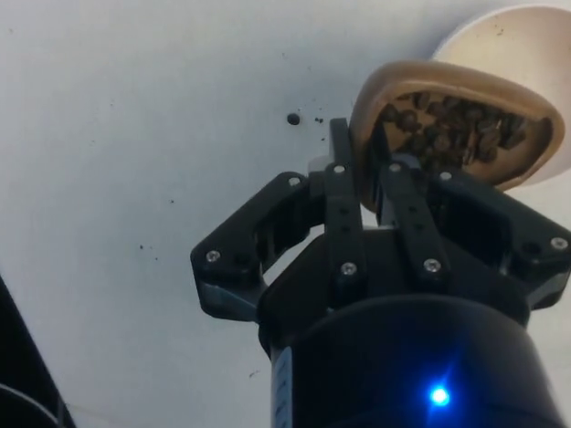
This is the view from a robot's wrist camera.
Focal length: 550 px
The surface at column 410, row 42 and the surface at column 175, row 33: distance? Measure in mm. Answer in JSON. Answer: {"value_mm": 159}
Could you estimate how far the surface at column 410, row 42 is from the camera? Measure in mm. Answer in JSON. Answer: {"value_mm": 371}
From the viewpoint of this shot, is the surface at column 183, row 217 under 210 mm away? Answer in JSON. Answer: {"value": false}
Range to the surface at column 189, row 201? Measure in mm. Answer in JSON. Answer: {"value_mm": 464}
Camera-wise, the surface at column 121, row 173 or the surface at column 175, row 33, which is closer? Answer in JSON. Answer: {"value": "surface at column 175, row 33"}
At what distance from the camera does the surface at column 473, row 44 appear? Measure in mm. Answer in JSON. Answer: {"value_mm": 359}
